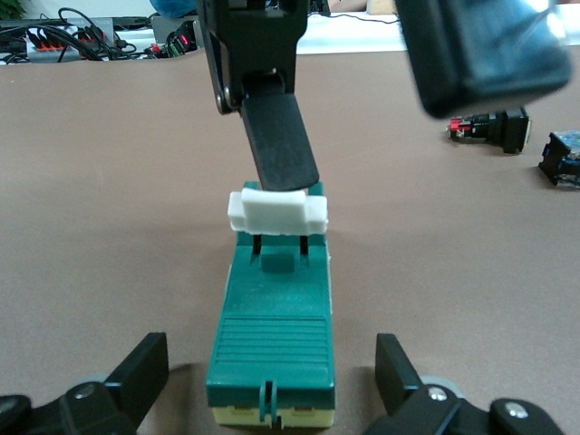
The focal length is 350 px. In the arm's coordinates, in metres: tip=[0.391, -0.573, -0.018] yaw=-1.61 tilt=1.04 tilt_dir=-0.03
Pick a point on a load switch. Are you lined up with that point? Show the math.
Load switch: at (271, 353)
Going straight down, the gripper lands at: (270, 354)
Offset right in the image ≈ 0.004 m
Offset up in the image ≈ -0.025 m
Image right, in the arm's axes = (cos(yaw), sin(yaw)) = (cos(-1.61), sin(-1.61)) = (-0.039, -0.999)
Image up, in the arm's axes = (-sin(yaw), cos(yaw)) = (0.999, -0.039)
Move = offset right × image right + offset up × image up = 0.004 × (-0.039, -0.999) + (-0.025) × (0.999, -0.039) = (-0.025, -0.003) m
New position = tip + move = (0.391, -0.573) + (-0.025, -0.003) = (0.366, -0.576) m
Length of the move = √((-0.025)² + (-0.003)²) = 0.025 m
Lined up (within 0.02 m)? 0.025 ≥ 0.02, so no
